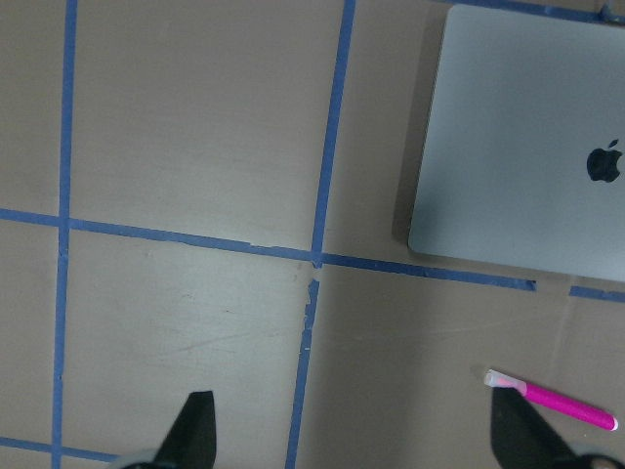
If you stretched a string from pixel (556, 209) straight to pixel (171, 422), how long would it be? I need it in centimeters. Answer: 43.0 centimeters
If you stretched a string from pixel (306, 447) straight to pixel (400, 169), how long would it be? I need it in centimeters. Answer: 29.9 centimeters
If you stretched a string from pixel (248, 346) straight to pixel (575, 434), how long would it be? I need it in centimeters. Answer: 34.9 centimeters
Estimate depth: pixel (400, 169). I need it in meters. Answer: 0.410 meters
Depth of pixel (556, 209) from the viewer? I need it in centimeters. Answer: 41.2 centimeters
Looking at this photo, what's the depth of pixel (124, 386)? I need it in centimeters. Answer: 45.7 centimeters
